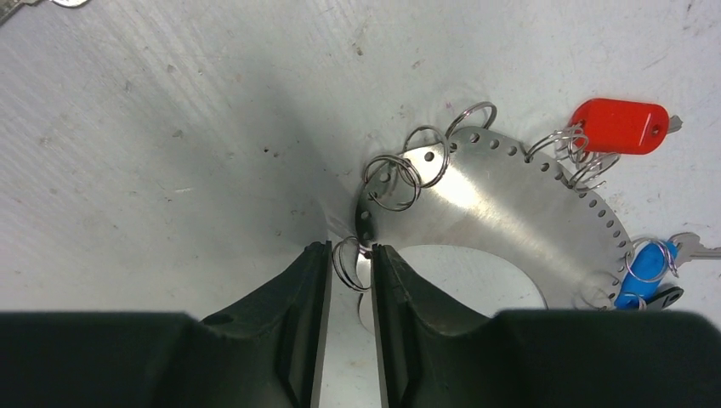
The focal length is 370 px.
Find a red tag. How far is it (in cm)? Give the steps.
Location: (624, 125)
Endpoints: (617, 152), (620, 100)
Apparent span = √((620 − 617)² + (152 − 100)²) = 52 px
Physical span ≈ 2.2 cm
Depth = focal length × physical span / apparent span = 370 × 2.2 / 52 = 15.7 cm
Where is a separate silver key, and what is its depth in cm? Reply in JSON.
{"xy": [687, 241], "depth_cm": 20.6}
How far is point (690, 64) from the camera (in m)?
0.154
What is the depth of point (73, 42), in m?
0.105
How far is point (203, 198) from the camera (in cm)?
13.4
